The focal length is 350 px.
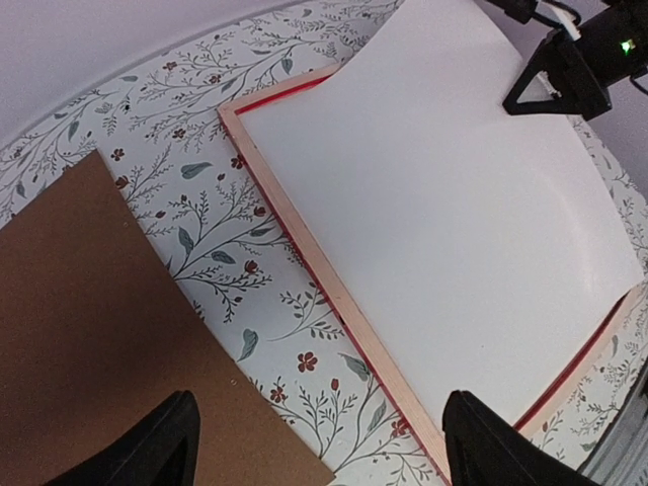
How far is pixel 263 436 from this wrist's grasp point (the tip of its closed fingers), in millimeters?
184

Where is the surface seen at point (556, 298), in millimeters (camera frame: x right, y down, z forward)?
(243, 62, 296)

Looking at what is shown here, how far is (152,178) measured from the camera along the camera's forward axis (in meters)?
0.319

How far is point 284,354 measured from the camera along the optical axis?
268 millimetres

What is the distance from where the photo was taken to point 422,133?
34.9 centimetres

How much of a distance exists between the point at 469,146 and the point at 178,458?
14.25 inches

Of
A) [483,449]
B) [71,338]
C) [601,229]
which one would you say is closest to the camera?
[483,449]

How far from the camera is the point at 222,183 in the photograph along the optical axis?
322mm

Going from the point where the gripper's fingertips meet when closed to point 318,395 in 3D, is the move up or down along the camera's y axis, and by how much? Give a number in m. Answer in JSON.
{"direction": "down", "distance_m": 0.074}

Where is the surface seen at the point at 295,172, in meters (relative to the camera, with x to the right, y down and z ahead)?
(-0.025, -0.064, 0.331)

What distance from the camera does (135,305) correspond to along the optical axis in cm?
26.8

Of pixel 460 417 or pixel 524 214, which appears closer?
pixel 460 417

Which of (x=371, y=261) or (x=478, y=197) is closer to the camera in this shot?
(x=371, y=261)

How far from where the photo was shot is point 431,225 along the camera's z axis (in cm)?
31.8

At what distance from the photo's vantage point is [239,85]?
1.225 feet

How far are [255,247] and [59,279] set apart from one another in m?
0.202

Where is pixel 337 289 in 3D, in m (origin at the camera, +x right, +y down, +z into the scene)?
(0.013, 0.040, 0.273)

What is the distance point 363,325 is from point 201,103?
0.970ft

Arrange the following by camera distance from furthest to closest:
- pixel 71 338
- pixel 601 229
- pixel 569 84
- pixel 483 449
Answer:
1. pixel 601 229
2. pixel 71 338
3. pixel 569 84
4. pixel 483 449

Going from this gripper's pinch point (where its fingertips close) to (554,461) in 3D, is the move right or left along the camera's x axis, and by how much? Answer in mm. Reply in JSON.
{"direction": "right", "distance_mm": 50}

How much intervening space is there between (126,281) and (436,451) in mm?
300

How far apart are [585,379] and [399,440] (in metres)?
0.218

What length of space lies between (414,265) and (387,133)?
0.144 meters

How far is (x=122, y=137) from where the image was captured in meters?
0.336

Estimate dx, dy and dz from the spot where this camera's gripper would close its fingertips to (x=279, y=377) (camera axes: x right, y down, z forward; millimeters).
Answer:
(-33, 60, 167)

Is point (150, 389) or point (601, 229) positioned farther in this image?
point (601, 229)

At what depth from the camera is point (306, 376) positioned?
0.262 meters
